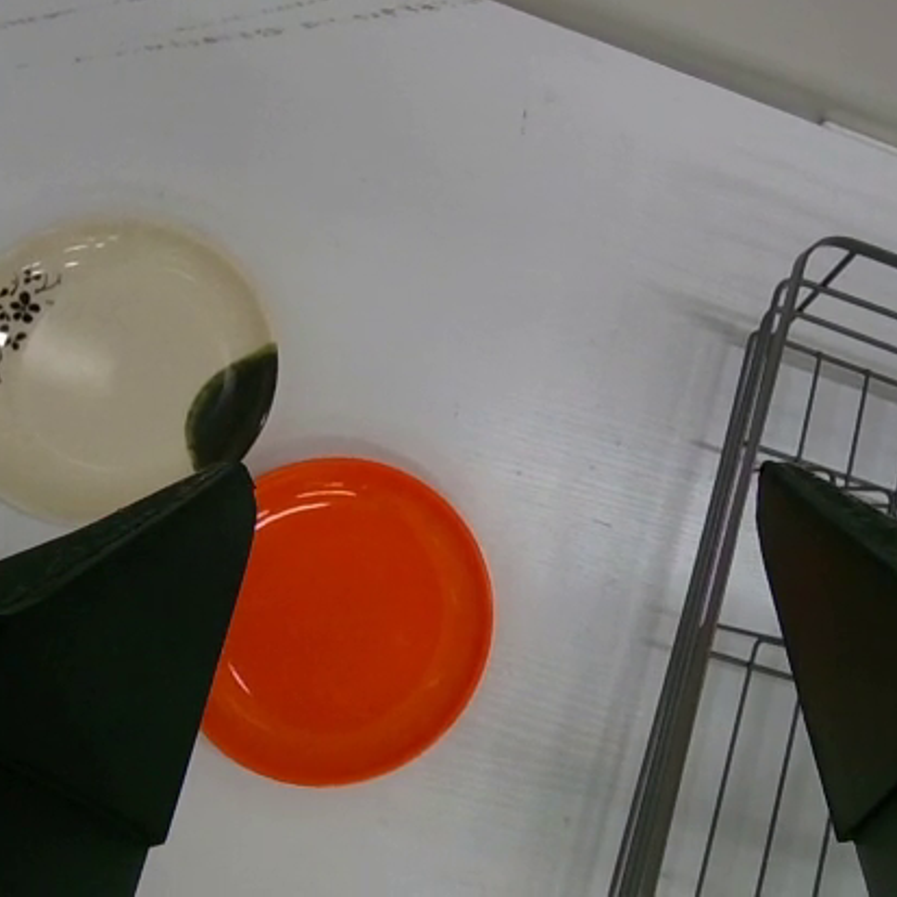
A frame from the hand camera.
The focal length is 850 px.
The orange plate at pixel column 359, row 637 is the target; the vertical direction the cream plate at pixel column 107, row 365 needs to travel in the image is down.
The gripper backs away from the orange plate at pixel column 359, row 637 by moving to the right.
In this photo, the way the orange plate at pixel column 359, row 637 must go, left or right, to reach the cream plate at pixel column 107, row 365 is left.
